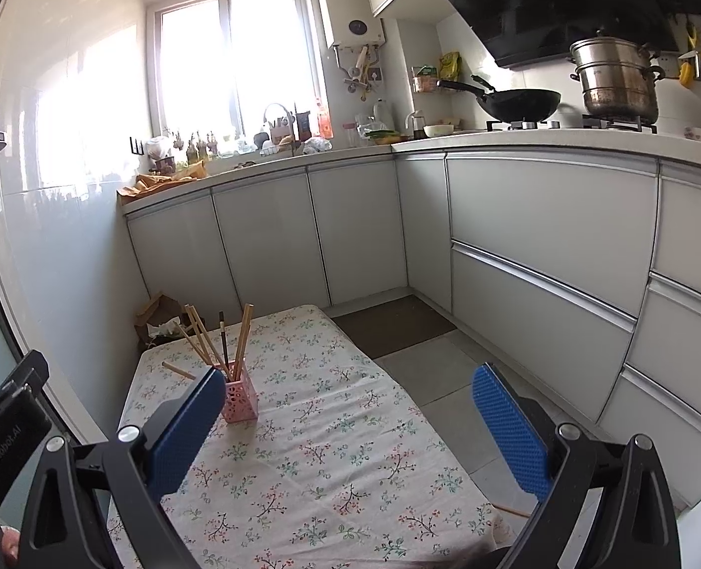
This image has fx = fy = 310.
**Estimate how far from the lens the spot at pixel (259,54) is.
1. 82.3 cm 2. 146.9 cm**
2

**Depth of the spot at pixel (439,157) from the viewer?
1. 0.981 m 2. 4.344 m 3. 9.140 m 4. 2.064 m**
1

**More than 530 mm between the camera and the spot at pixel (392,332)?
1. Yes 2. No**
1

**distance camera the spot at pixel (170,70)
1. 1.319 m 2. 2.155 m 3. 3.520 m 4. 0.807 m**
1

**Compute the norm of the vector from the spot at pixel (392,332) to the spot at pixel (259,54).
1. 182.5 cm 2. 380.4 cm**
1

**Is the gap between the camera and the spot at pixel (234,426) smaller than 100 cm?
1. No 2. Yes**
2

